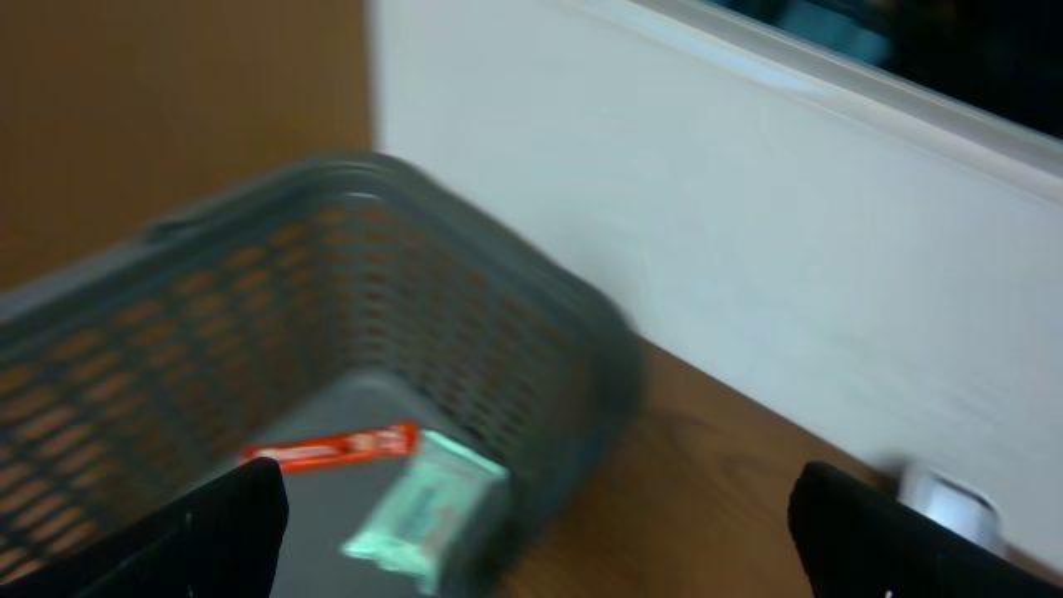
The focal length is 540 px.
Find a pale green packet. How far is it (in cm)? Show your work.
Location: (411, 530)
Endpoints: (390, 490), (461, 532)
Apparent span = sqrt((461 - 390)^2 + (532 - 490)^2) = 82 px
Physical span ≈ 7.4 cm
Depth = focal length * physical span / apparent span = 540 * 7.4 / 82 = 48.7 cm
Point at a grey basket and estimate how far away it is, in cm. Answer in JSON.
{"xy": [329, 274], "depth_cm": 46.6}
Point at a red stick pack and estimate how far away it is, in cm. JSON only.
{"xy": [359, 447], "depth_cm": 50.9}
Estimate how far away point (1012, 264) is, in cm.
44.2
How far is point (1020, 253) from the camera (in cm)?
43.5
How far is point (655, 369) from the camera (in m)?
0.679
